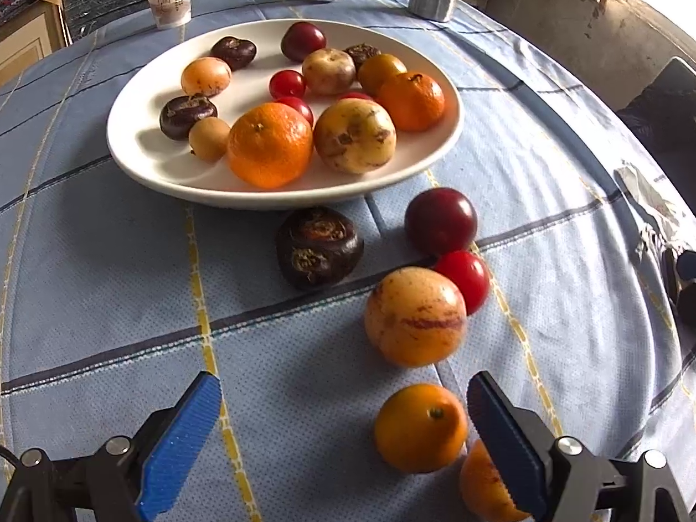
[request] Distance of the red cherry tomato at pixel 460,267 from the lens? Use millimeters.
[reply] ~155 millimeters
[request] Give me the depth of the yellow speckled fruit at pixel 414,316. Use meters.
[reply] ~0.129 meters
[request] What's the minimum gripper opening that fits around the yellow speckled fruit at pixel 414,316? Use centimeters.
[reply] ~4.2 centimeters
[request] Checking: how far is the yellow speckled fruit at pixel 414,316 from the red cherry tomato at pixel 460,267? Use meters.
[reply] ~0.044 meters
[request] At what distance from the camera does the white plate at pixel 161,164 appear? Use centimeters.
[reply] ~18.6 centimeters
